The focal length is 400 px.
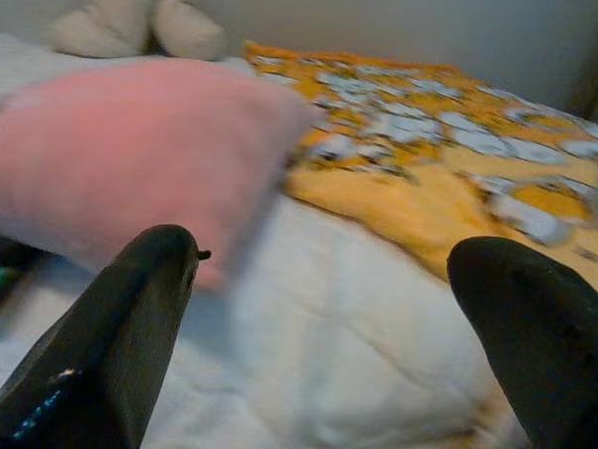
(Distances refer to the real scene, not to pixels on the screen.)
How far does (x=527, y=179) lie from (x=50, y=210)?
613mm

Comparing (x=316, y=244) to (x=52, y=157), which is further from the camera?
(x=316, y=244)

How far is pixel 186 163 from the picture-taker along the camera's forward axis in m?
0.30

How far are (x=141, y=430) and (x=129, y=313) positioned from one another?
0.03 m

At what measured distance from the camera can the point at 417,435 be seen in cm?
33.7

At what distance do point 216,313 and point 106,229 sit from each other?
11.2 cm

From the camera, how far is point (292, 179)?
504mm

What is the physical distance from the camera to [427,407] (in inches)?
13.25

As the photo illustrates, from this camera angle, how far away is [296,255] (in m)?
0.40

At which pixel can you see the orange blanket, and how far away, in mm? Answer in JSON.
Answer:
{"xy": [423, 149], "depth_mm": 670}

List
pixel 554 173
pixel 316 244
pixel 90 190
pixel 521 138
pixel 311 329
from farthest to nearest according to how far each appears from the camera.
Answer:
1. pixel 521 138
2. pixel 554 173
3. pixel 316 244
4. pixel 311 329
5. pixel 90 190

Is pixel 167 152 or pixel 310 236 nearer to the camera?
pixel 167 152

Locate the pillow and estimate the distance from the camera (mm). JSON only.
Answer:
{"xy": [126, 149], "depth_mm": 287}

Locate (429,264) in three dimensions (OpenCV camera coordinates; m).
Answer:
(0.129, 0.040, 0.401)

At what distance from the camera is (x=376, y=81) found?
3.571ft

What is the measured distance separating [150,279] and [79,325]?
0.048 ft

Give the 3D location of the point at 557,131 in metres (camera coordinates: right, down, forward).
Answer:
(0.550, -0.199, 0.858)

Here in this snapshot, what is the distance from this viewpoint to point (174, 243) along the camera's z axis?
3.48 inches

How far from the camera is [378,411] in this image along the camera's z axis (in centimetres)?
32.5
